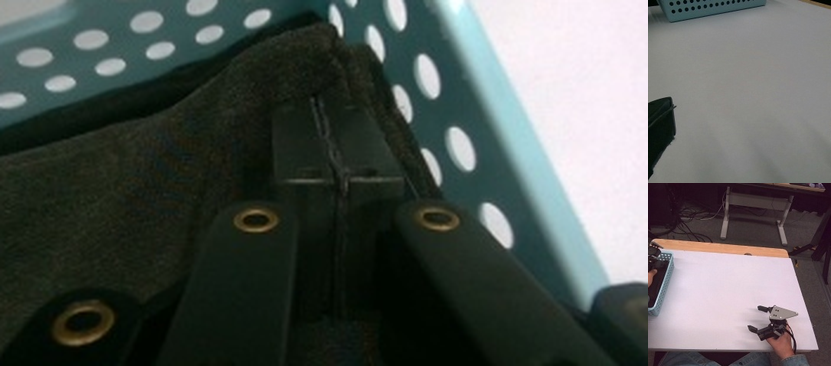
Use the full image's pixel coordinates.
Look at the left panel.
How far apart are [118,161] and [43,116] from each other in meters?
0.03

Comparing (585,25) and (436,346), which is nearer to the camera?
(436,346)

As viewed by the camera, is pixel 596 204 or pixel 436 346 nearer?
pixel 436 346

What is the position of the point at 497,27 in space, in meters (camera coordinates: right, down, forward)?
(0.060, -0.054, 0.182)

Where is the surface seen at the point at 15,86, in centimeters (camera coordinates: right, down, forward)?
(-8.3, -2.6, 13.0)

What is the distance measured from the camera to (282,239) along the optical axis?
0.07 meters

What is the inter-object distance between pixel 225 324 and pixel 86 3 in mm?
90

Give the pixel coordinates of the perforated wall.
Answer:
(438,112)

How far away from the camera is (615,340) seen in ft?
0.21

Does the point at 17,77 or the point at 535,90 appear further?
the point at 535,90

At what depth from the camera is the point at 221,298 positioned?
0.202 feet

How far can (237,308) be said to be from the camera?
0.06 meters

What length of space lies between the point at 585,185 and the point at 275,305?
0.480ft

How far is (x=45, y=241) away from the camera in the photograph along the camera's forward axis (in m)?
0.14

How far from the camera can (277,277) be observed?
6.6 cm

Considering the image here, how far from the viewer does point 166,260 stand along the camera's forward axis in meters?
0.14

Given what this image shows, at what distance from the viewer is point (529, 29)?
183 mm

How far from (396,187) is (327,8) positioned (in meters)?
0.08

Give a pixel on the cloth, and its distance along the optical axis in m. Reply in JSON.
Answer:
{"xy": [15, 230], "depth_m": 0.141}

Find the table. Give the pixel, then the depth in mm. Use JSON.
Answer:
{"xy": [630, 53], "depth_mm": 186}
